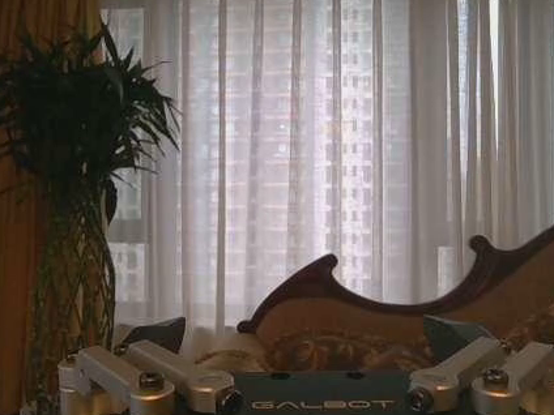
point (306, 94) depth (from camera): 8.4 feet
sensor-to-point (115, 230) distance: 8.6 feet
camera range to point (102, 277): 6.3 feet
point (280, 222) depth from viewpoint: 8.4 feet
point (528, 249) depth: 6.2 feet
point (280, 222) to point (102, 277) straight line: 3.1 feet
point (120, 9) distance to camera: 8.7 feet
point (120, 9) to point (115, 230) straight line: 3.7 feet
